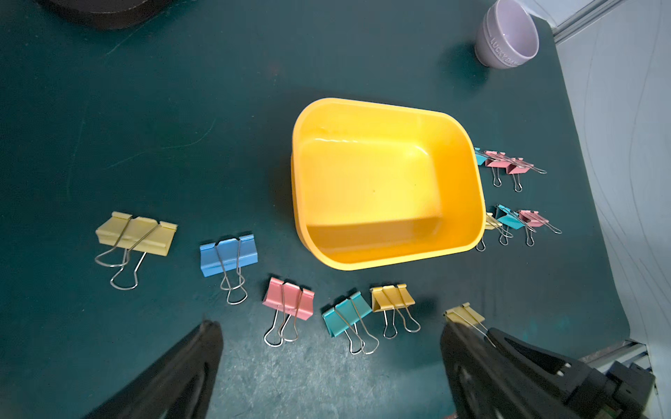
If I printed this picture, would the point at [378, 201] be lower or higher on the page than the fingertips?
higher
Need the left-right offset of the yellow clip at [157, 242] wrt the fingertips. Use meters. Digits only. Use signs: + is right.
-0.155
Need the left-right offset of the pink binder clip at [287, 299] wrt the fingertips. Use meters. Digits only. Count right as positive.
-0.046
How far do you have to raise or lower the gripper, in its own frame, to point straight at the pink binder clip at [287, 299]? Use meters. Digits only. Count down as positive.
0.106
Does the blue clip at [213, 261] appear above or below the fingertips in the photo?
above
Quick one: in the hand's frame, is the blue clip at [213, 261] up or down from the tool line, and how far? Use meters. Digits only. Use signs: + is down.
0.060
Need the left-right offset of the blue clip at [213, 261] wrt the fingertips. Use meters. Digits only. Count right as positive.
-0.114
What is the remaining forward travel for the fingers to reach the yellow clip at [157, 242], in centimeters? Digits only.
10.9
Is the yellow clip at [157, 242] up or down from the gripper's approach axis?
down
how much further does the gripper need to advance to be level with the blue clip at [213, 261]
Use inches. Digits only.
4.5
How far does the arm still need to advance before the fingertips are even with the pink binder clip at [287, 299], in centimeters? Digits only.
11.4
